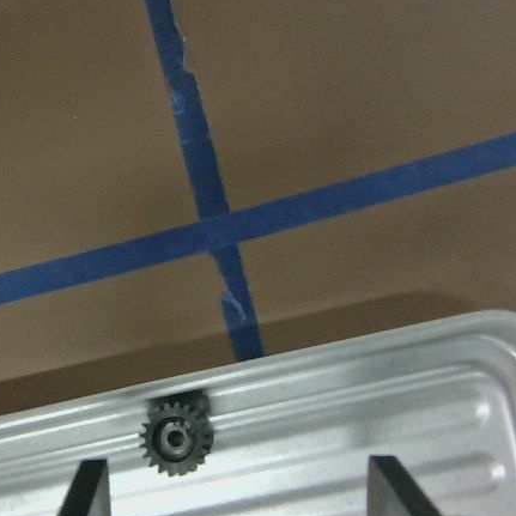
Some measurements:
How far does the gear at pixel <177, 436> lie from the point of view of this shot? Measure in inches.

It's roughly 7 inches from the lens.

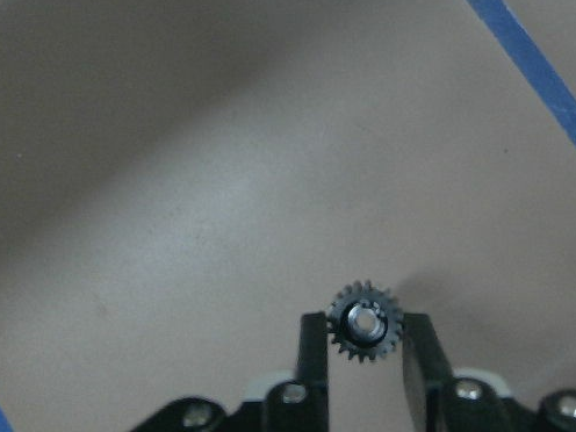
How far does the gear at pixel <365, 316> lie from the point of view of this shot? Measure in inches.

It's roughly 6 inches from the lens.

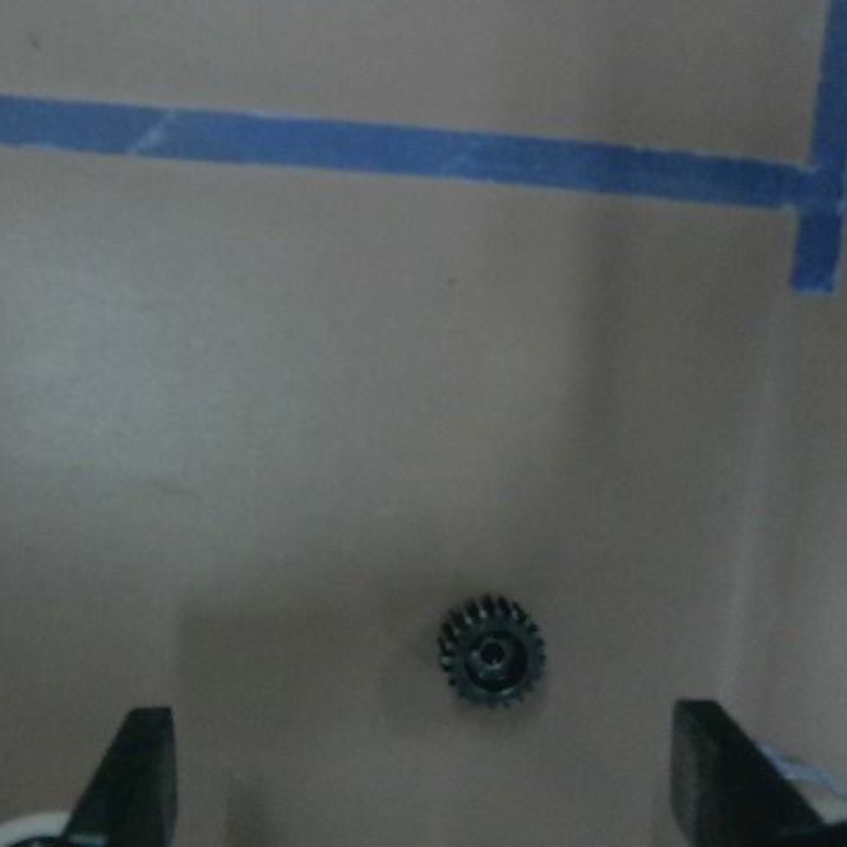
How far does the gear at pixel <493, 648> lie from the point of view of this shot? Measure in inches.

It's roughly 7 inches from the lens.

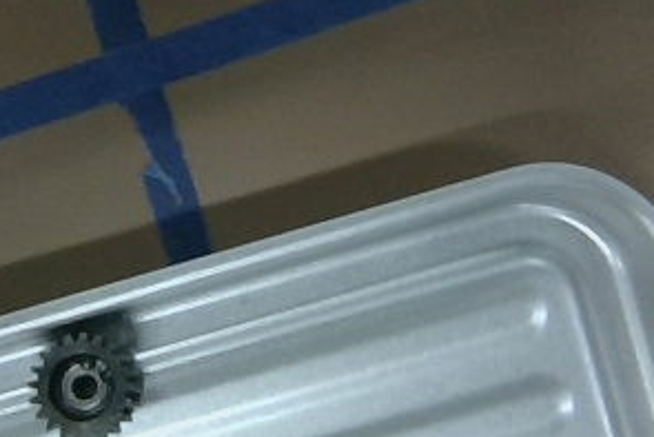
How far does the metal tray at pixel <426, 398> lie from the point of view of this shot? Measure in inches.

It's roughly 8 inches from the lens.

